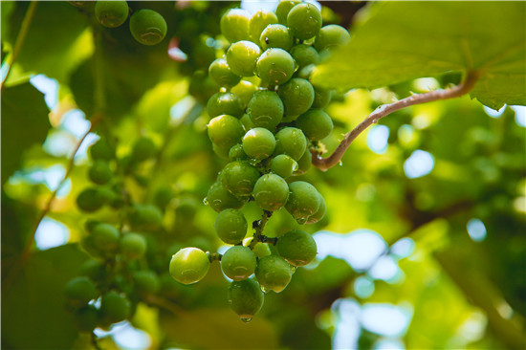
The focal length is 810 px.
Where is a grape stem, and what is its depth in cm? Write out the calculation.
Location: (389, 110)
Edge pixels: (313, 160), (475, 72)
Size in pixels = √((475 − 313)² + (160 − 72)²) = 184 px
Physical size ≈ 6.6 cm
Distance = focal length × physical size / size in pixels = 810 × 6.6 / 184 = 29.1 cm
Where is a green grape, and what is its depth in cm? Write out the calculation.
Location: (246, 298)
Edge pixels: (242, 280), (249, 320)
Size in pixels = √((249 − 242)² + (320 − 280)²) = 41 px
Physical size ≈ 1.4 cm
Distance = focal length × physical size / size in pixels = 810 × 1.4 / 41 = 27.7 cm
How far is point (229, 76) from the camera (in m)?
0.31
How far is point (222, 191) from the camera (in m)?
0.28
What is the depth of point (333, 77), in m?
0.28
